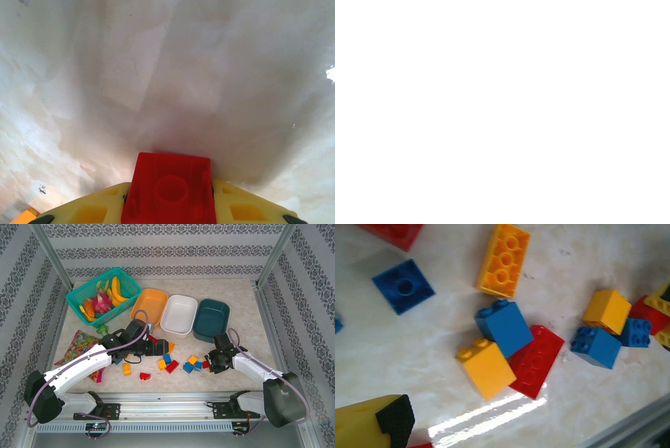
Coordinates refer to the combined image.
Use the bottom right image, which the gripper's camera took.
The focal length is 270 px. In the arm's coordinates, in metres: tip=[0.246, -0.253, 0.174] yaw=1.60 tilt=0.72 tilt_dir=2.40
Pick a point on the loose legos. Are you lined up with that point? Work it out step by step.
Loose legos: at (505, 325)
Where the gripper would land if lowered vertically: (445, 358)
Offset right in the picture ~ 0.042 m
Offset up in the picture ~ 0.028 m
Picture right, in the arm's axes = (cos(yaw), sin(yaw)) = (cos(1.60), sin(1.60)) = (-0.029, 1.000)
Picture up, in the arm's axes = (-sin(yaw), cos(yaw)) = (-1.000, -0.029)
Move = offset right * picture right + offset up * picture up = 0.042 * (-0.029, 1.000) + 0.028 * (-1.000, -0.029) = (-0.029, 0.041) m
Goal = tip + move = (0.246, -0.253) + (-0.029, 0.041) = (0.217, -0.212) m
Distance to move = sqrt((-0.029)**2 + 0.041**2) = 0.050 m
Lined up (within 0.02 m)? 0.050 >= 0.02, so no
